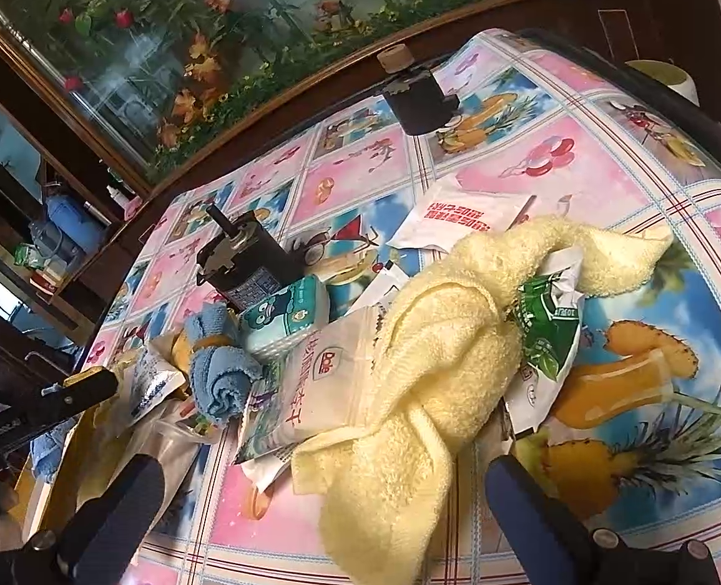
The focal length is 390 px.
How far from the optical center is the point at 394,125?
42.5 centimetres

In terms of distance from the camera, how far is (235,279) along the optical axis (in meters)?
0.255

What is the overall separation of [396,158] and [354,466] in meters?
0.304

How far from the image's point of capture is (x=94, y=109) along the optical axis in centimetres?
117.2

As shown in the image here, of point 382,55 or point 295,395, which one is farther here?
point 382,55

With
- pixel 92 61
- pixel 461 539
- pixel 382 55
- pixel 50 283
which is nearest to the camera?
pixel 461 539

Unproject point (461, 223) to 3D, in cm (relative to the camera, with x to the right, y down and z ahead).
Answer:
(6.1, -4.3, 22.7)

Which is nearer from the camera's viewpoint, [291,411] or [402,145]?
[291,411]

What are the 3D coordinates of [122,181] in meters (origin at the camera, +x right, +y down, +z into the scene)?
(-0.983, -0.510, 1.363)

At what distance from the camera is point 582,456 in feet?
0.392

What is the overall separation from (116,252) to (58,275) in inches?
22.24

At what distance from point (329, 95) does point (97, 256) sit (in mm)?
1195

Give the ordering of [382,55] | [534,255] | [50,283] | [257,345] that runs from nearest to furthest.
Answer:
[534,255]
[257,345]
[382,55]
[50,283]

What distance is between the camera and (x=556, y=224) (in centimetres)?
14.9

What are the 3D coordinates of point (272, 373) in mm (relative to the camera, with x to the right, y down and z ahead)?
(-48, 44, 205)

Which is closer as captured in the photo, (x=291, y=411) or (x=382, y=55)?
(x=291, y=411)

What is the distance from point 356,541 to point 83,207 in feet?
6.290

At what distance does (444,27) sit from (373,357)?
1.199 m

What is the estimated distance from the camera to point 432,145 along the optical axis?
343 millimetres

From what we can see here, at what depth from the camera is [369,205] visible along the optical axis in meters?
0.321

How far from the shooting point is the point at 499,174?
261 millimetres

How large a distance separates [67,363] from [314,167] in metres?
3.860

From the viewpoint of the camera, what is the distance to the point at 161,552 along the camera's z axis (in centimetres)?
17.8
